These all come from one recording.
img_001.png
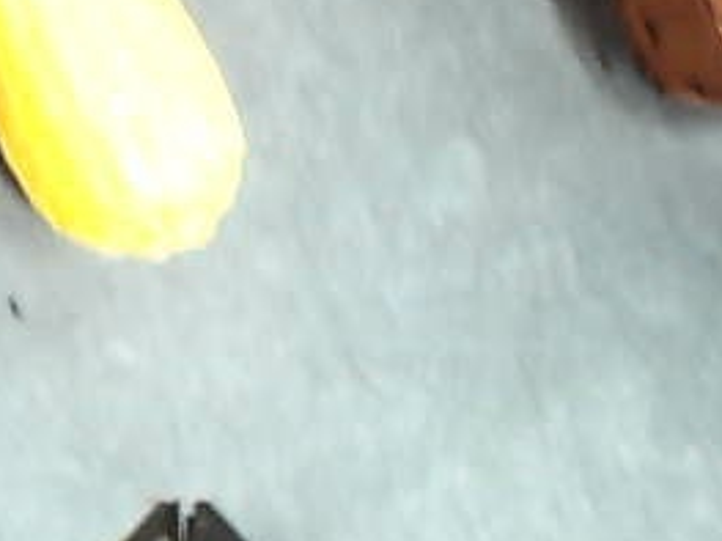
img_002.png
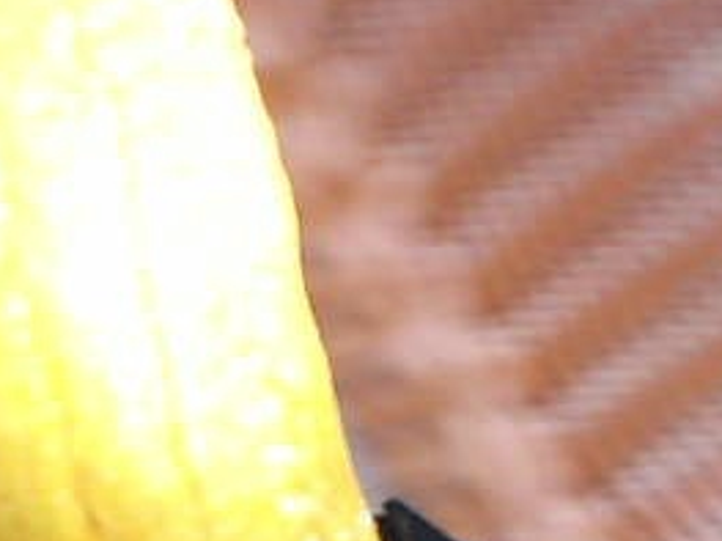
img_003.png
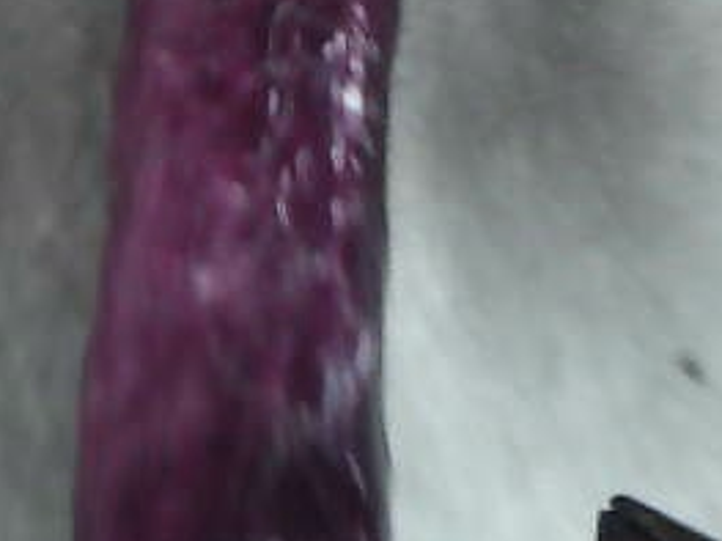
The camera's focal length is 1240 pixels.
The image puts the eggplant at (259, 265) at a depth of 6.1 inches.
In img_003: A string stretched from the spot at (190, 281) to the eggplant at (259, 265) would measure 0.3 inches.
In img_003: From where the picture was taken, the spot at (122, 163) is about 6.3 inches away.
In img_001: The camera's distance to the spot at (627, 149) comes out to 14.3 inches.
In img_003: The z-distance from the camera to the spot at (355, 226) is 6.4 inches.
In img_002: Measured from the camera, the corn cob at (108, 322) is 4.7 inches away.
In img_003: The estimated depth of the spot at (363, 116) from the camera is 6.4 inches.
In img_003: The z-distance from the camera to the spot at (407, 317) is 7.5 inches.
